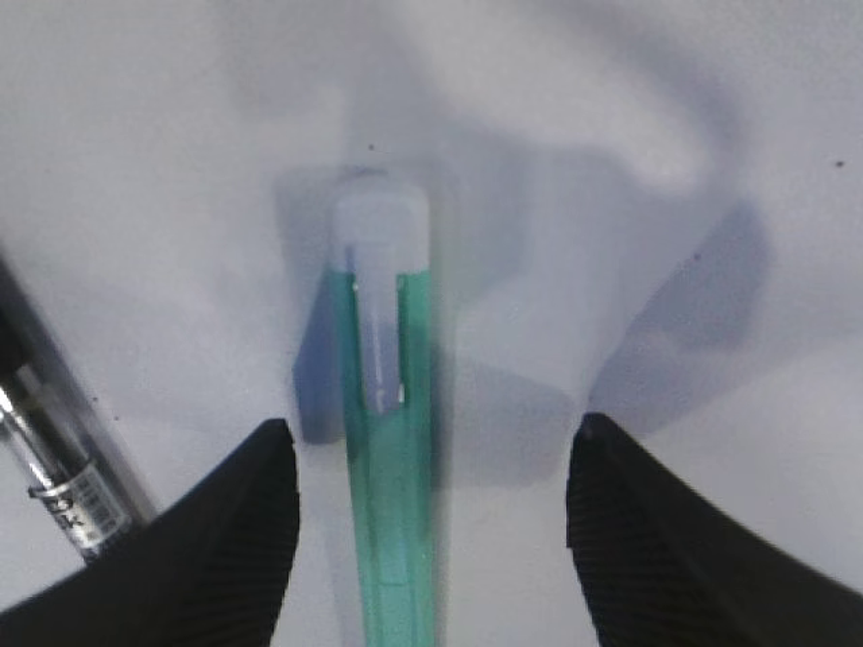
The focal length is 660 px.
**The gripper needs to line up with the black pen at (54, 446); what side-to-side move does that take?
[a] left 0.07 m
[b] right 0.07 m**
[a] left 0.07 m

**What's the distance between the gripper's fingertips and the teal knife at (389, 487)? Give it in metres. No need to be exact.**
0.01 m.

